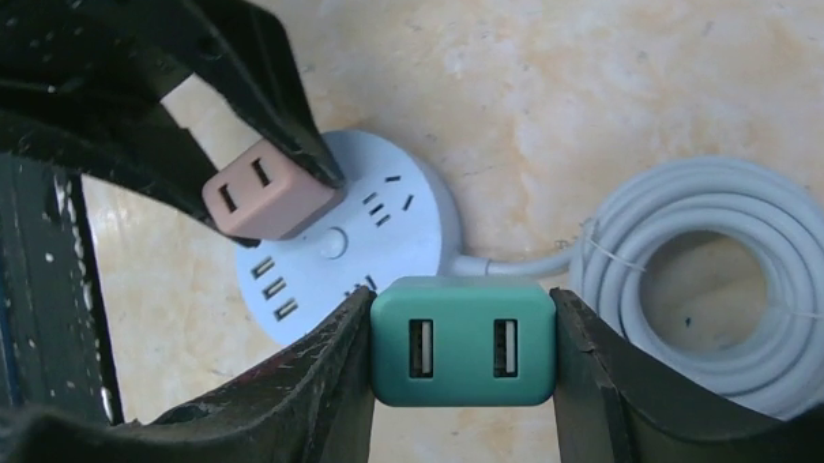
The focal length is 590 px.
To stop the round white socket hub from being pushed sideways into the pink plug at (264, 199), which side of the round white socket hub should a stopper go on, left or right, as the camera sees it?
left
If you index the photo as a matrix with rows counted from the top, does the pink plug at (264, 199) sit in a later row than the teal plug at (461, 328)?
no
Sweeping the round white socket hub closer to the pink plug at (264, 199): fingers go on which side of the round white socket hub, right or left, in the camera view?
right
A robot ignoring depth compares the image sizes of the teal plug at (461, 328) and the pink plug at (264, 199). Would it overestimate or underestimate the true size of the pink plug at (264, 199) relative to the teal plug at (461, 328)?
underestimate
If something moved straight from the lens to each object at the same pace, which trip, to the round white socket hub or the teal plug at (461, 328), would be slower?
the round white socket hub
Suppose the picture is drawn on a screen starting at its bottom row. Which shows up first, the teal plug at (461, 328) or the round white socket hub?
the teal plug
